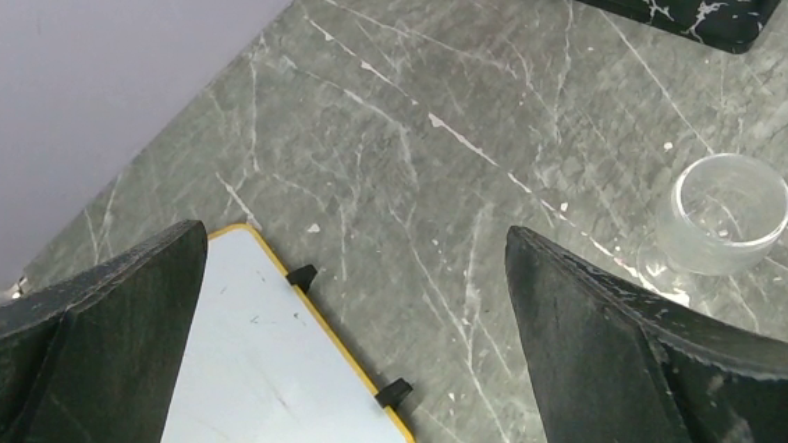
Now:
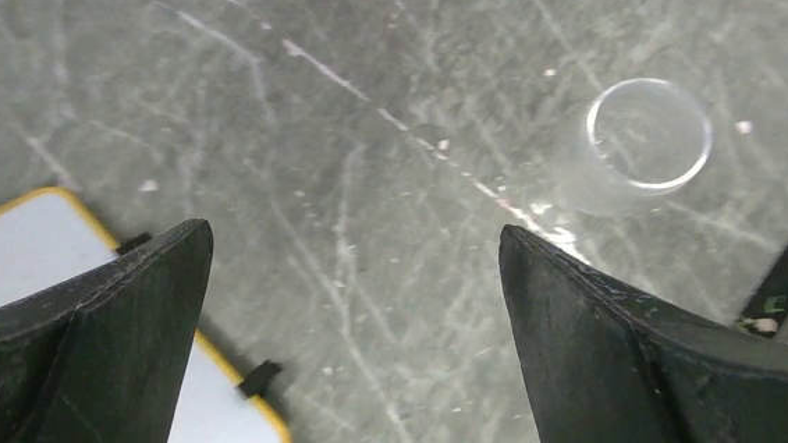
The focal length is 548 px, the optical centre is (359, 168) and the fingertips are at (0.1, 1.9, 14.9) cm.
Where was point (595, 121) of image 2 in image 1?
[683, 188]
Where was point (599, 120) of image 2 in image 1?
[695, 188]
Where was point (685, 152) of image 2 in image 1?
[773, 216]
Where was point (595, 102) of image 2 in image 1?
[685, 171]
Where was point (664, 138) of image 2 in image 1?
[757, 204]
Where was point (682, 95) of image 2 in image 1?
[765, 167]
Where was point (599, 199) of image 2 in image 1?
[698, 257]
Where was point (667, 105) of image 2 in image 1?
[753, 175]
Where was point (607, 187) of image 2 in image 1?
[701, 245]
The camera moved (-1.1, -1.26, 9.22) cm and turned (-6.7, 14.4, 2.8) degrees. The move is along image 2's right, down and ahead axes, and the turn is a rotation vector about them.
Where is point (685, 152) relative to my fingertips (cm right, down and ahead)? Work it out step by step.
In image 1: (773, 216)
Lens distortion: small
With the camera's turn undone = (773, 216) rotated by (6.7, -14.4, -2.8) degrees = (588, 135)
Disparity in x = 588 - 685 = -97 px
Pixels from centre = 588 - 359 = 229 px
Depth = (focal length * move right - pixels from centre * move ahead) / disparity = (548 * (-1.1) - 229 * 9.22) / (-97) = (-602.8 - 2111.38) / (-97) = -2714.18 / (-97) = 28.0 cm
Right of the camera ≈ 16.9 cm
Down from the camera ≈ -0.8 cm
Offset = (right, down, depth) - fingertips = (16.9, -0.8, 28.0) - (0.1, 1.9, 14.9) = (16.8, -2.7, 13.1) cm
Between the fingers? no
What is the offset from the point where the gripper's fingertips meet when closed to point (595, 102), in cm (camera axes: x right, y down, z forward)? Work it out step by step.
In image 1: (685, 171)
Lens distortion: small
With the camera's turn undone = (685, 171) rotated by (6.7, -14.4, -2.8) degrees = (520, 98)
Disparity in x = 520 - 595 = -75 px
Pixels from centre = 520 - 359 = 161 px
Depth = (focal length * move right - pixels from centre * move ahead) / disparity = (548 * (-1.1) - 161 * 9.22) / (-75) = (-602.8 - 1484.42) / (-75) = -2087.22 / (-75) = 27.8 cm
Right of the camera = (x - centre x) * depth / focal length = (595 - 359) * 27.8 / 548 = 12.0 cm
Down from the camera = (y - centre y) * depth / focal length = (102 - 168) * 27.8 / 548 = -3.3 cm
Offset = (right, down, depth) - fingertips = (12.0, -3.3, 27.8) - (0.1, 1.9, 14.9) = (11.9, -5.2, 12.9) cm
Between the fingers? no
